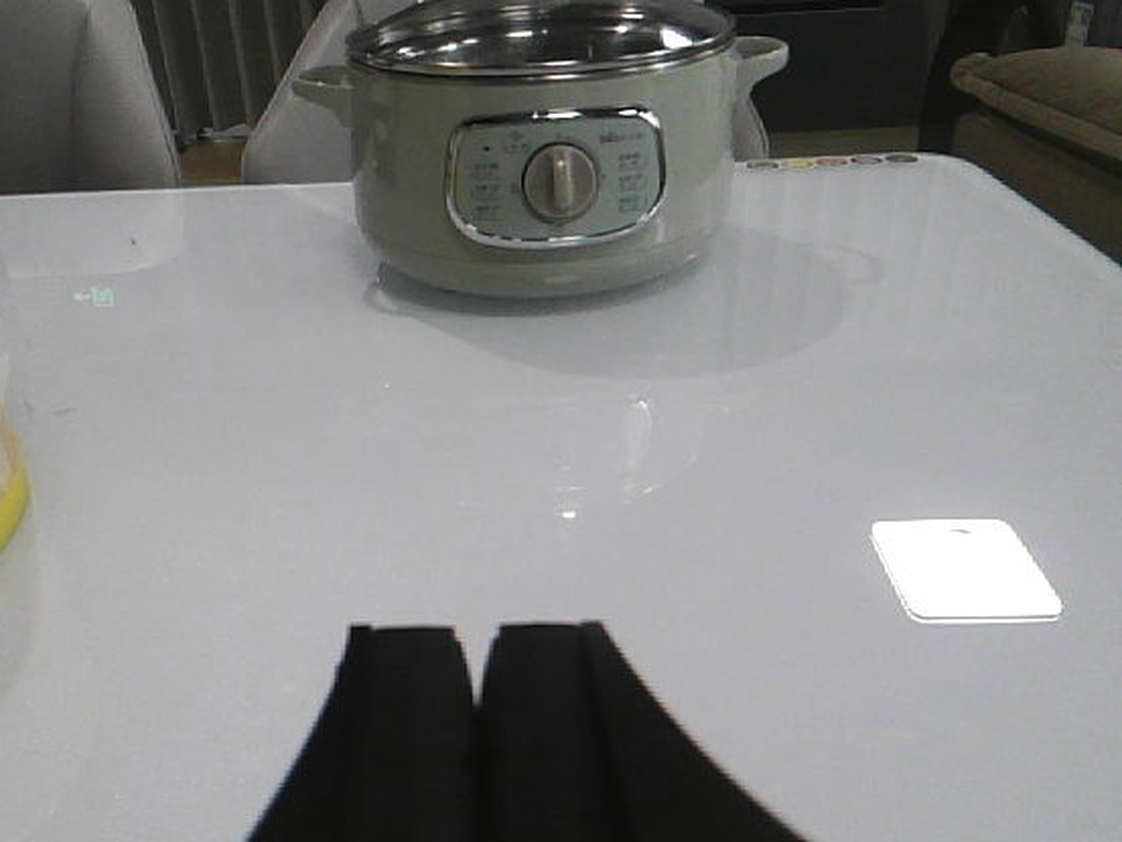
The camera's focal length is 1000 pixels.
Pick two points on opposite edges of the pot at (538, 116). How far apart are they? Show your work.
True span ≈ 27.8 cm
Opposite edges: (295, 81), (731, 179)
Span in pixels = √((731 - 295)² + (179 - 81)²) = 447 px
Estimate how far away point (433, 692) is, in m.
0.100
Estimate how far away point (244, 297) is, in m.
0.660
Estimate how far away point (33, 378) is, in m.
0.572
